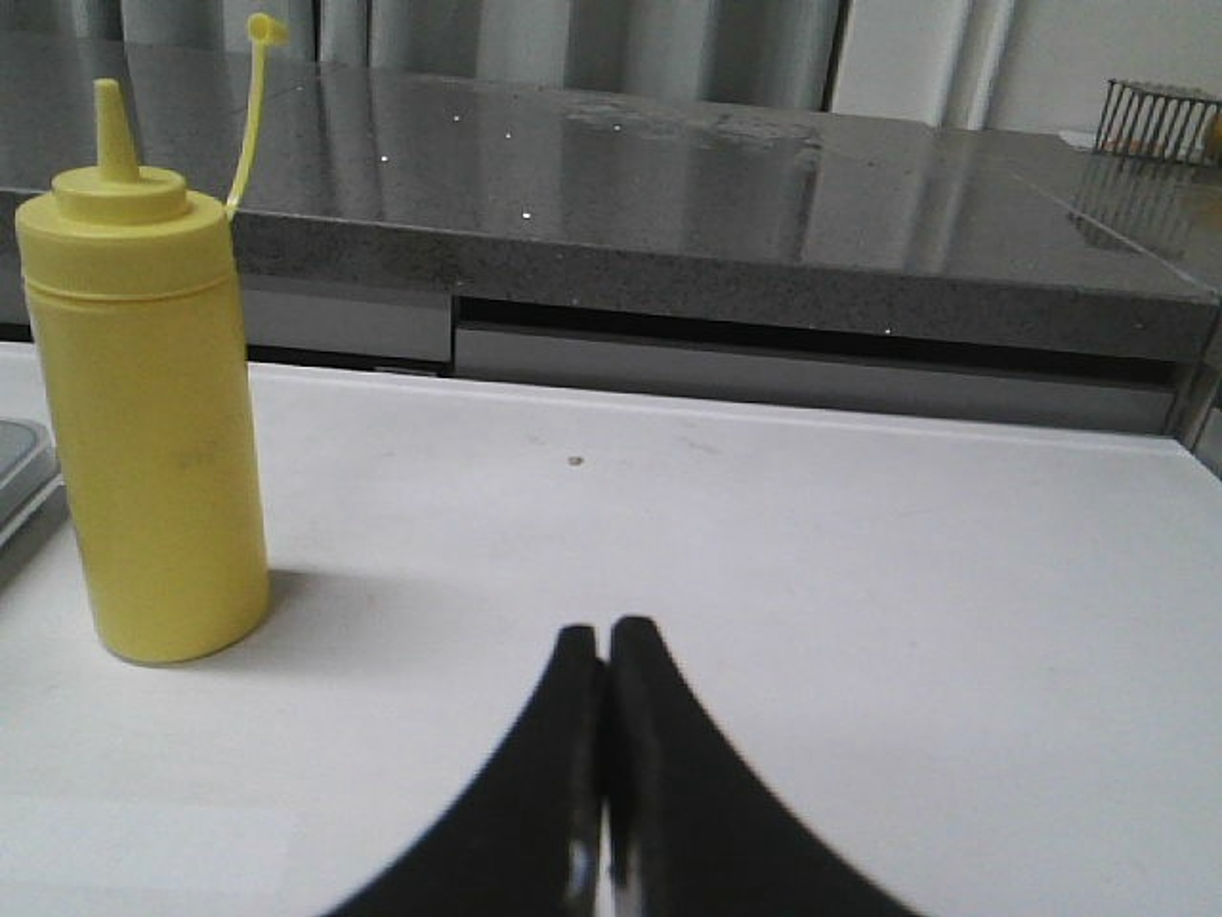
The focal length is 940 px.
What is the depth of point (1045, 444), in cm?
58.0
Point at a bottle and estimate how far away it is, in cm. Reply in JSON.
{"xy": [128, 272], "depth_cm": 28.3}
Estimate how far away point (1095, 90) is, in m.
1.08
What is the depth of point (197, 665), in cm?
34.9
